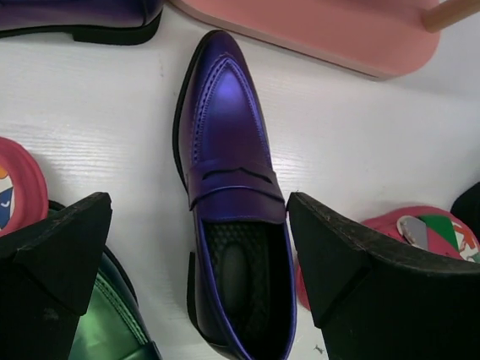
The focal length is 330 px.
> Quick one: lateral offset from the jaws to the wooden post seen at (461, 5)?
right by 29.3 centimetres
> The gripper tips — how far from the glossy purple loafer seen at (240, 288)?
19.3 centimetres
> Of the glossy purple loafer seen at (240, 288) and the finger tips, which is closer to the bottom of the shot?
the glossy purple loafer seen at (240, 288)
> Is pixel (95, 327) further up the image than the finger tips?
no
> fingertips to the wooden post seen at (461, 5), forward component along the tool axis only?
29.3 centimetres
